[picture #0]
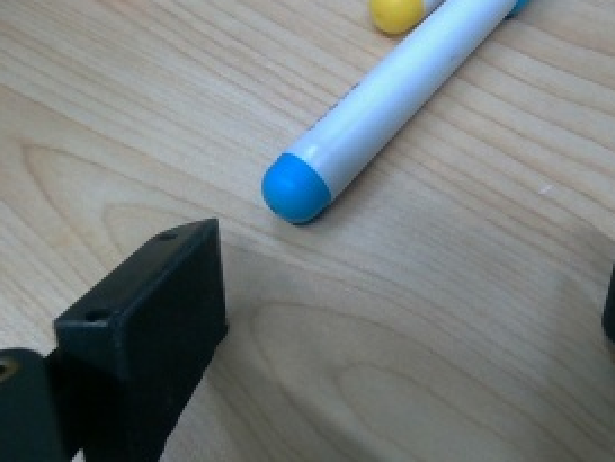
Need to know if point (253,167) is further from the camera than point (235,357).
Yep

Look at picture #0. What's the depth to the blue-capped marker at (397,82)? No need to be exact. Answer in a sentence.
Along the camera's viewing axis, the blue-capped marker at (397,82) is 11 cm out.

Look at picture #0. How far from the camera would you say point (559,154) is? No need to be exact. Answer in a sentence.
The distance from the camera to point (559,154) comes out to 11 cm.

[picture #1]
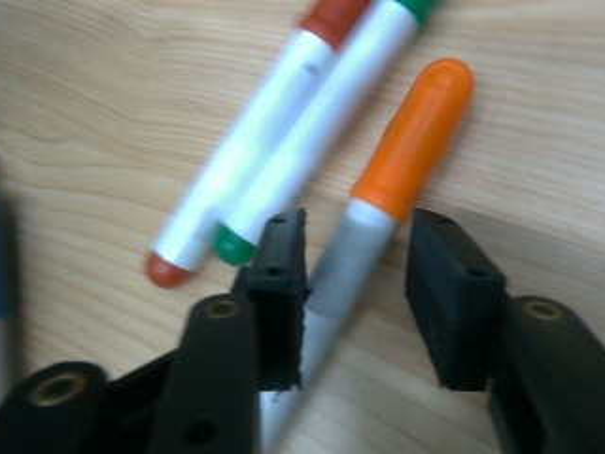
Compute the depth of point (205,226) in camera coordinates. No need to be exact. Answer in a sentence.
The range from the camera to point (205,226) is 12 cm.

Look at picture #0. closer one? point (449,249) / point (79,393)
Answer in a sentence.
Of the two, point (449,249) and point (79,393), the one nearest the camera is point (79,393).

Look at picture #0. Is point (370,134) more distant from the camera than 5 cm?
Yep

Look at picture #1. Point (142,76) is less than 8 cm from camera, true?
Nope

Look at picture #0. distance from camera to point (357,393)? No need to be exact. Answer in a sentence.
From where the picture was taken, point (357,393) is about 10 cm away.

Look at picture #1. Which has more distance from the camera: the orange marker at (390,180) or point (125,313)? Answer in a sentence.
Of point (125,313) and the orange marker at (390,180), the one sitting further away is point (125,313).

